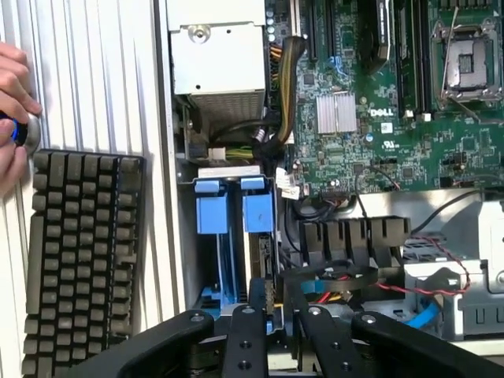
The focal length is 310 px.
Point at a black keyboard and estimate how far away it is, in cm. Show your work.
Position in the image: (88, 197)
Opposite edges: (28, 263), (134, 269)
Span in the image = sqrt((134 - 28)^2 + (269 - 263)^2) = 106 px
Real span: about 12.0 cm
Distance from the camera = focal length * real span / span in the image = 310 * 12.0 / 106 = 35.1 cm
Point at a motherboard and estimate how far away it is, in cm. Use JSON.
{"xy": [399, 78], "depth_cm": 35.3}
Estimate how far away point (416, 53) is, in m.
0.335
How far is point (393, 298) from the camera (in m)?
0.283
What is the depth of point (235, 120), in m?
0.297
